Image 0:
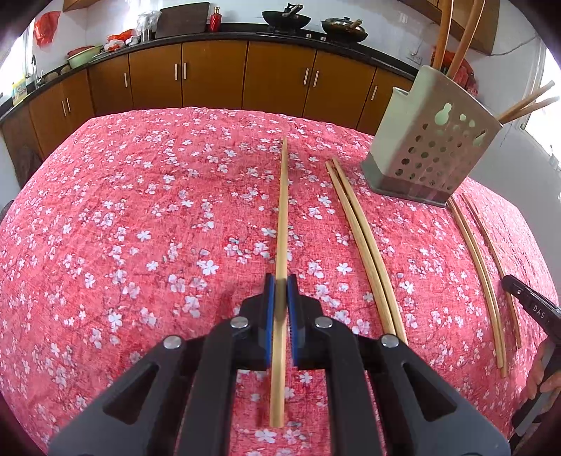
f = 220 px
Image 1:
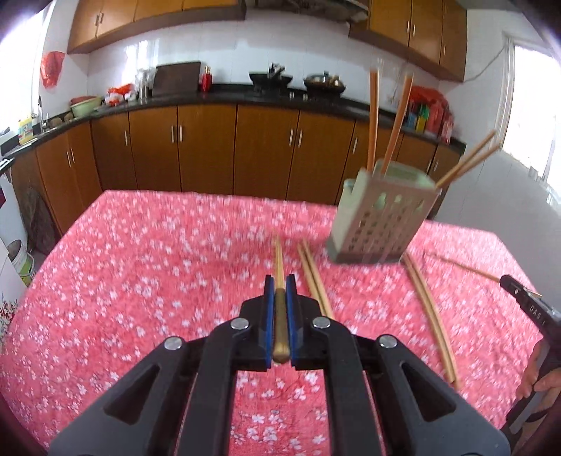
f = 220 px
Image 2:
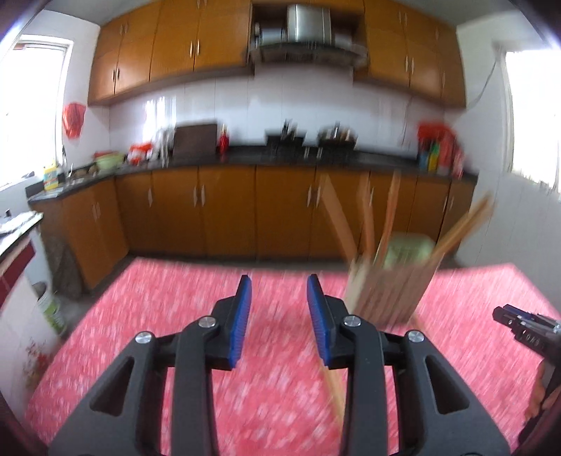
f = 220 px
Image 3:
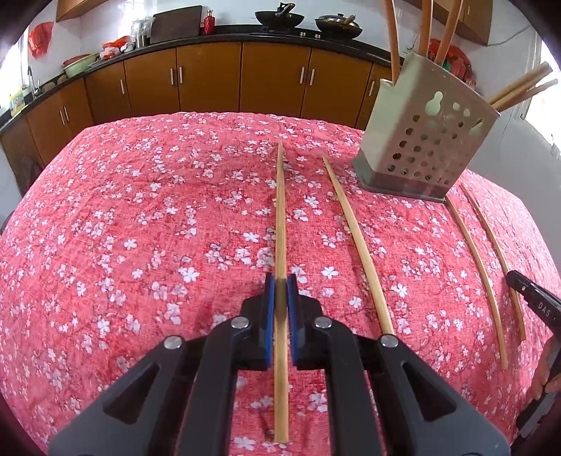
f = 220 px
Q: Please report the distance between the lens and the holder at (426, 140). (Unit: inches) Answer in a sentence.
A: The camera depth at the holder at (426, 140) is 5.7 inches.
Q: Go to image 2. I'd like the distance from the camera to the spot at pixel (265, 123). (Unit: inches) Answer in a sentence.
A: Along the camera's viewing axis, the spot at pixel (265, 123) is 64.0 inches out.
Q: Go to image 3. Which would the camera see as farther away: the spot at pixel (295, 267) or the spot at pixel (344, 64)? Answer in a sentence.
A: Between the spot at pixel (295, 267) and the spot at pixel (344, 64), the object deeper in the scene is the spot at pixel (344, 64).
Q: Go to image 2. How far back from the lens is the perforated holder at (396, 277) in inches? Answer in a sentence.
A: The z-distance from the camera to the perforated holder at (396, 277) is 9.6 inches.
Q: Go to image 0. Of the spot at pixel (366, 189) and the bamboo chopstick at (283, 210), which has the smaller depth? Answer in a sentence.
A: Between the spot at pixel (366, 189) and the bamboo chopstick at (283, 210), the one closer to the camera is the bamboo chopstick at (283, 210).
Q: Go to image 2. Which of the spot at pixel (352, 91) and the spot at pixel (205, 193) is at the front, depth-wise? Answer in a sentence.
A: Looking at the spot at pixel (352, 91) and the spot at pixel (205, 193), the camera sits closer to the spot at pixel (205, 193).
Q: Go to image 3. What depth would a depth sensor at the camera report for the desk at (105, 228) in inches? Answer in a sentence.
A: The desk at (105, 228) has a depth from the camera of 5.1 inches.
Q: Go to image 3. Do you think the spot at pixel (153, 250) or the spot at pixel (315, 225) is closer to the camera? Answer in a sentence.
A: Between the spot at pixel (153, 250) and the spot at pixel (315, 225), the one closer to the camera is the spot at pixel (153, 250).
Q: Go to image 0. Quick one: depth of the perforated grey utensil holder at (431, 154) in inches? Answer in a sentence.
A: From where the picture was taken, the perforated grey utensil holder at (431, 154) is about 6.3 inches away.
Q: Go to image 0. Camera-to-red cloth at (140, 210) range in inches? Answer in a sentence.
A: Measured from the camera, the red cloth at (140, 210) is 5.5 inches away.
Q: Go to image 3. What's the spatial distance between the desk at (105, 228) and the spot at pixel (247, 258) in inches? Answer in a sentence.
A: From the desk at (105, 228) to the spot at pixel (247, 258) it is 4.7 inches.
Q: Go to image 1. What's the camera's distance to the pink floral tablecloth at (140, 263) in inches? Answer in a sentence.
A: The pink floral tablecloth at (140, 263) has a depth from the camera of 9.3 inches.
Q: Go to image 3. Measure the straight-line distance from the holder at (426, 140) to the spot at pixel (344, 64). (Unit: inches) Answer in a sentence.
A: The 3D distance between the holder at (426, 140) and the spot at pixel (344, 64) comes to 44.1 inches.
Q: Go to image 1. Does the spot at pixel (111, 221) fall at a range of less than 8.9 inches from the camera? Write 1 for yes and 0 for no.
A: 0
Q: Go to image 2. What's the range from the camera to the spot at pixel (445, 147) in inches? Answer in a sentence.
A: The camera is separated from the spot at pixel (445, 147) by 51.9 inches.
